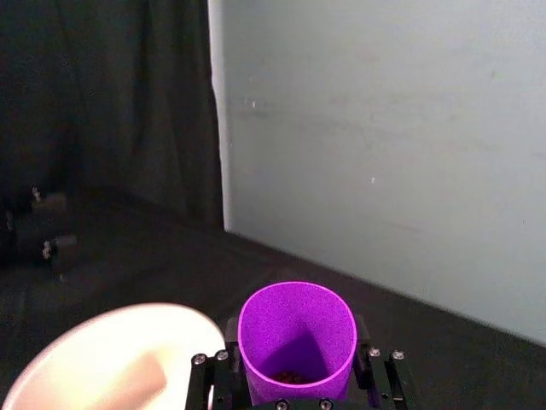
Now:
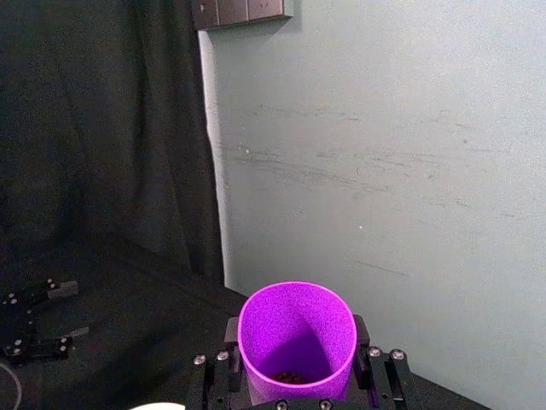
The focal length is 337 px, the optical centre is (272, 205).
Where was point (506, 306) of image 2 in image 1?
[529, 257]
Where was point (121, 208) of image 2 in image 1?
[119, 161]
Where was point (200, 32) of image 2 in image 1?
out of view
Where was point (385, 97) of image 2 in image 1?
[405, 32]
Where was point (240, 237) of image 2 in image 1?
[242, 200]
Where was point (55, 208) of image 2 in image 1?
[48, 153]
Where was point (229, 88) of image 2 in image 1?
[236, 36]
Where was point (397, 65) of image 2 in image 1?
out of view
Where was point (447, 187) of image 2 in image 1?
[469, 128]
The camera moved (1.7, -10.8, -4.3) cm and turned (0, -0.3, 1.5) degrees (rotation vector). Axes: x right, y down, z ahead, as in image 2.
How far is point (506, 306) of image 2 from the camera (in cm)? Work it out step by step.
Match in image 1: (529, 257)
Lens distortion: small
Without the rotation = (529, 257) rotated by (0, 0.3, -1.5) degrees = (533, 250)
Disparity in y = 250 - 306 = -56 px
Pixels from centre = 250 - 205 = 45 px
Depth = (focal length × move down - pixels from centre × move ahead) / disparity = (337 × (-10.8) - 45 × (-4.3)) / (-56) = (-3639.6 - (-193.5)) / (-56) = -3446.1 / (-56) = 61.5 cm
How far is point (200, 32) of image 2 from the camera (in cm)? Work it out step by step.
Match in image 1: out of view, so can't triangulate
Estimated depth ≈ 82.6 cm
